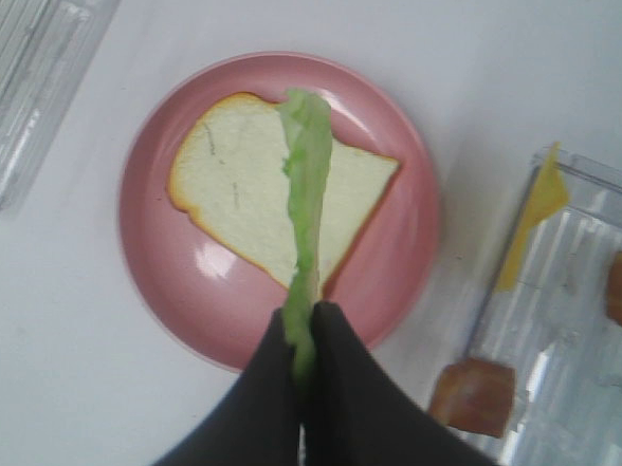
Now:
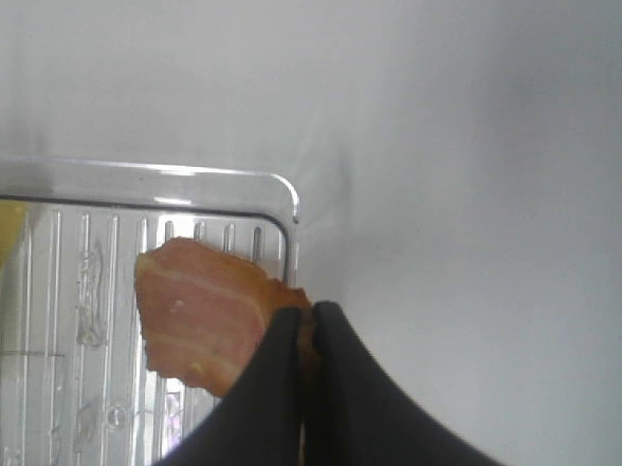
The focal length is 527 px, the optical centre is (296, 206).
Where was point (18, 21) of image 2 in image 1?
[585, 102]
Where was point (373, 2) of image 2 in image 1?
out of view
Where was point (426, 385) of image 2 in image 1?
out of view
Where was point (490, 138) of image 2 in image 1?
out of view
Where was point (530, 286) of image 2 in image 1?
out of view
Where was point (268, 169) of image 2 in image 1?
out of view
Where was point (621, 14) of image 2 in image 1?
out of view
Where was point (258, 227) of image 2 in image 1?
out of view
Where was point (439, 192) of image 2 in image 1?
out of view
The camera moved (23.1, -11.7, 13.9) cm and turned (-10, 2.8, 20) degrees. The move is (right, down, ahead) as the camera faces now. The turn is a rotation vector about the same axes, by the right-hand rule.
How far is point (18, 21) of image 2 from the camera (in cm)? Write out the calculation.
Match in image 1: (585, 102)
Lens distortion: small
With the camera's turn undone = (585, 102) rotated by (10, -2.8, -20) degrees = (500, -87)
Shift in x = 500 - 18 = 482 px
Pixels from centre = 500 - 296 = 204 px
Depth = (focal length * move right - pixels from centre * move ahead) / shift = (527 * 23.1 - 204 * 13.9) / 482 = (12173.7 - 2835.6) / 482 = 9338.1 / 482 = 19.4 cm
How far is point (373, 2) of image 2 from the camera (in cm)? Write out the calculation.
Match in image 1: out of view, so can't triangulate
Depth ≈ 18.8 cm
